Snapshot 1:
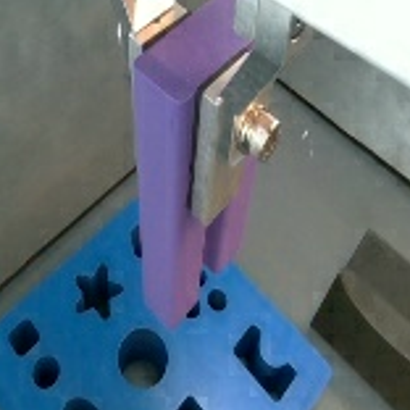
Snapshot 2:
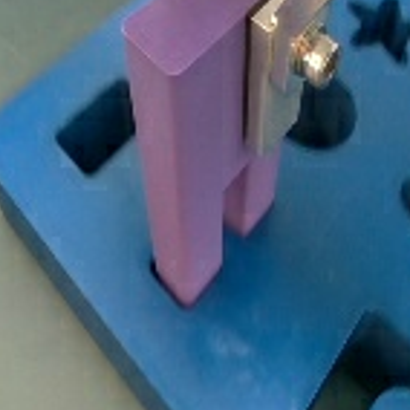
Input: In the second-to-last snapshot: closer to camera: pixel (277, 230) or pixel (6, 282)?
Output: Pixel (6, 282)
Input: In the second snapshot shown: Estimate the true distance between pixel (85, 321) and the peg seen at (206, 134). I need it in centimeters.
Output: 11.2 cm
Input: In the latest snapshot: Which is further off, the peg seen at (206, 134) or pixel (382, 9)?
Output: Pixel (382, 9)
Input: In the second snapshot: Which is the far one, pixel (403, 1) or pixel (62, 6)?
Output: Pixel (62, 6)
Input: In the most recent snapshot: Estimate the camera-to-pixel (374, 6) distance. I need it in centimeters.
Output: 25.0 cm
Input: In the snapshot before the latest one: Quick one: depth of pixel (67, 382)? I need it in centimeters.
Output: 32.3 cm
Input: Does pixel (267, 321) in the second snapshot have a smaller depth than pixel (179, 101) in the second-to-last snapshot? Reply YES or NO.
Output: NO
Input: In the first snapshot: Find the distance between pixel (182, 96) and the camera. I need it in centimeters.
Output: 11.7 cm
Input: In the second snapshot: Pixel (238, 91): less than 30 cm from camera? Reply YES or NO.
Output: YES
